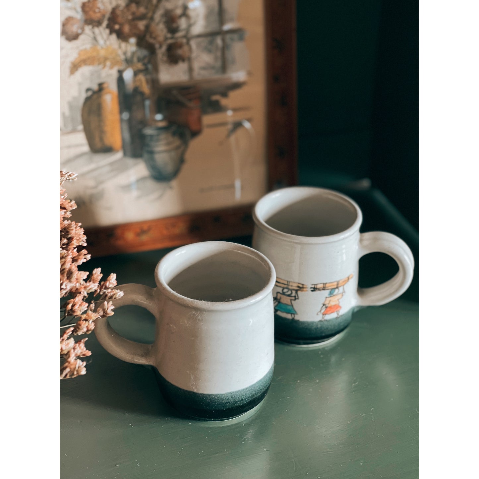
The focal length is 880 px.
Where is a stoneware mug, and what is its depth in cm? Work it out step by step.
Position in the image: (205, 329)
Edges: (204, 418), (207, 241)
Size in pixels = √((207 − 204)² + (418 − 241)²) = 177 px
Real size ≈ 12.3 cm
Depth = focal length × real size ÷ size in pixels = 880 × 12.3 ÷ 177 = 61.2 cm
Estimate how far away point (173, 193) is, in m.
0.775
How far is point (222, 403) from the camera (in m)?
0.614
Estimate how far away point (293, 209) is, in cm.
73.2
